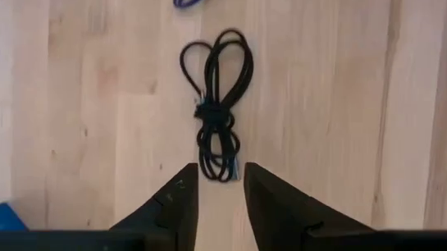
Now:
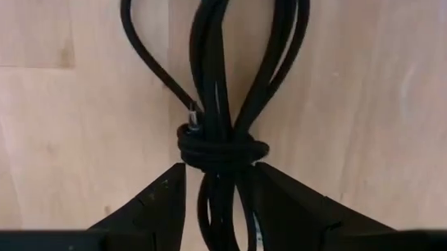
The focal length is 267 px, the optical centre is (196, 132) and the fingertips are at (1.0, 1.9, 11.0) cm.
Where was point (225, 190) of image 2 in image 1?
[211, 134]
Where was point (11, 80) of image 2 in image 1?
[127, 100]
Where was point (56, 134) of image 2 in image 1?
[141, 129]
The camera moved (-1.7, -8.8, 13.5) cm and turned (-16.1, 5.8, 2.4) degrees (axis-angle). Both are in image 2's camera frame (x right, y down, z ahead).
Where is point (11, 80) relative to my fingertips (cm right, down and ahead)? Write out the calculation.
Same point in image 1: (127, 100)
Lens distortion: small
Corrected for the turn = (127, 100) rotated by (16.1, -5.8, -2.4) degrees = (87, 20)
Shift in x = 87 − 11 = 76 px
Pixels from centre = 87 − 196 = -109 px
Depth = (focal length × move right − pixels from centre × move ahead) ÷ shift = (267 × (-1.7) − (-109) × 13.5) ÷ 76 = (-453.9 − (-1471.5)) ÷ 76 = 1017.6 ÷ 76 = 13.4 cm
Right of the camera = (x − centre x) × depth ÷ focal length = (11 − 196) × 13.4 ÷ 267 = -9.3 cm
Down from the camera = (y − centre y) × depth ÷ focal length = (80 − 132) × 13.4 ÷ 267 = -2.6 cm
From the fingertips = (right, down, depth) − fingertips = (-9.3, -2.6, 13.4) − (1.0, 1.9, 11.0) = (-10.3, -4.5, 2.4) cm
Would the fingertips close on that exact spot? no
